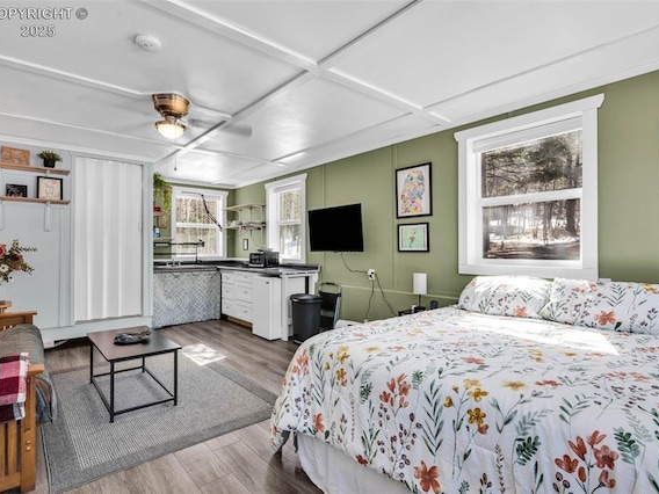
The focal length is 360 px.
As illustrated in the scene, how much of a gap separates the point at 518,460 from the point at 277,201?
213 inches

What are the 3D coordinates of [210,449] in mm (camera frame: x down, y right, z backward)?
(1252, -739, -2185)

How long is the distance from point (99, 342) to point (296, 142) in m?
2.90

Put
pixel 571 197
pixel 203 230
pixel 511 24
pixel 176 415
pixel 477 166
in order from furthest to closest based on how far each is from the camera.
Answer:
pixel 203 230 → pixel 477 166 → pixel 571 197 → pixel 176 415 → pixel 511 24

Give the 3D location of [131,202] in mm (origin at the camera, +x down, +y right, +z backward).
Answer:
(-620, -2749, -4845)

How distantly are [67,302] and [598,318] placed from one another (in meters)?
5.32

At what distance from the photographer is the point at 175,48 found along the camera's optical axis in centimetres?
218

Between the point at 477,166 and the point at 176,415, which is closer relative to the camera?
the point at 176,415

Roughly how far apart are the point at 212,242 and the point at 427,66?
548cm

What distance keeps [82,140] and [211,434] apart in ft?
12.2

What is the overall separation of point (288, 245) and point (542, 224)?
3.72 meters

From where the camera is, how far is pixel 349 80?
2703 mm

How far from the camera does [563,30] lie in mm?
2180

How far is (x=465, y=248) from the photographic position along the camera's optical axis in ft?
11.8

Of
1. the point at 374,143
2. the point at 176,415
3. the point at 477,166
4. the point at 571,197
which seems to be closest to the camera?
the point at 176,415

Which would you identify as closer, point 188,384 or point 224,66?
point 224,66

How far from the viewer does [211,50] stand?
2235 millimetres

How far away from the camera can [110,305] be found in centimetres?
468

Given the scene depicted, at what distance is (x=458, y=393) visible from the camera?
1.37 metres

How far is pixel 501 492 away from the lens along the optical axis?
3.90 feet

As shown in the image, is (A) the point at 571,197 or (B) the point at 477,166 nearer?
(A) the point at 571,197

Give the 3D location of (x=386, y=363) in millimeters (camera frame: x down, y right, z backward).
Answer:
(534, 260, -1656)

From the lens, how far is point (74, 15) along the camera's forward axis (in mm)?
1873
